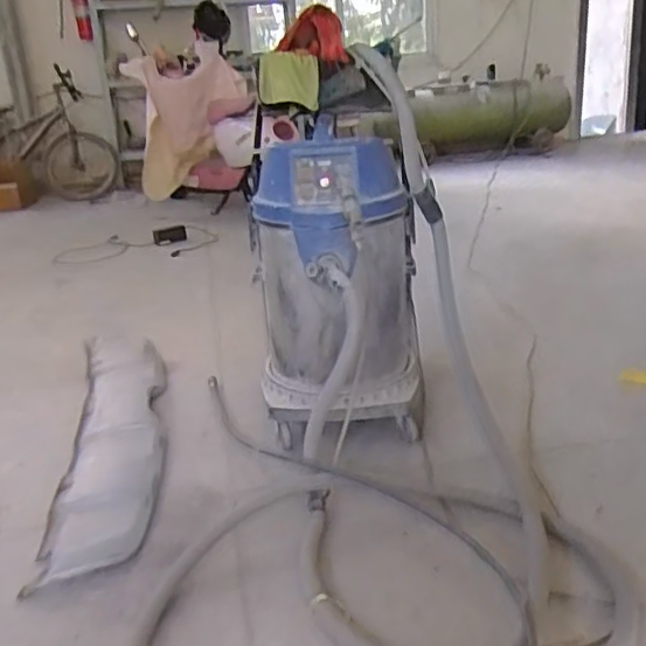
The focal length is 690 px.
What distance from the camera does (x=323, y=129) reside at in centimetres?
152.7

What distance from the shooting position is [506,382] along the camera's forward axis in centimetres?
211.4

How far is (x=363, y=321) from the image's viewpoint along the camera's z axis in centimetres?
155.5

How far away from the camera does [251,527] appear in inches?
51.76

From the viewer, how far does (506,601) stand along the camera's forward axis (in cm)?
110.5

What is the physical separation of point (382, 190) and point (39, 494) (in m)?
1.020

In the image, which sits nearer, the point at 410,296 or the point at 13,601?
the point at 13,601

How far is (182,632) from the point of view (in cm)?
109.8

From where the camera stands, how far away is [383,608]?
1.229m

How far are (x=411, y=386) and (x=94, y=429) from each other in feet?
2.579

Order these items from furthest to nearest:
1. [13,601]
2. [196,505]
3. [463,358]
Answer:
[463,358] > [196,505] > [13,601]

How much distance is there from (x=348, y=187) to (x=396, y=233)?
183mm

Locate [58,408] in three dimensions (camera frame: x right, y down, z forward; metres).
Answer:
(-0.717, 0.230, 1.887)

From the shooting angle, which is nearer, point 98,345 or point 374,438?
point 374,438

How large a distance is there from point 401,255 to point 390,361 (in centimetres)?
27.9

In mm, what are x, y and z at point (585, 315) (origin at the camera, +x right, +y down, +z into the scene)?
(837, -23, 2168)

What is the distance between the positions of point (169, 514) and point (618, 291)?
1.481 m

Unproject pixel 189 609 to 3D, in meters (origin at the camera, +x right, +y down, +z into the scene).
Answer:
(-0.215, 0.462, 1.133)

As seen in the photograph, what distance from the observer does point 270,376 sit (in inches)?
66.71

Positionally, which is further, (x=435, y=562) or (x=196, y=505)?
(x=196, y=505)

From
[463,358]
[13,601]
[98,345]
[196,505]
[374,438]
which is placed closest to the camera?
[13,601]

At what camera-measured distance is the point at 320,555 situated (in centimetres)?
132.7

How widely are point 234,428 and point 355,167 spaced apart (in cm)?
75.7
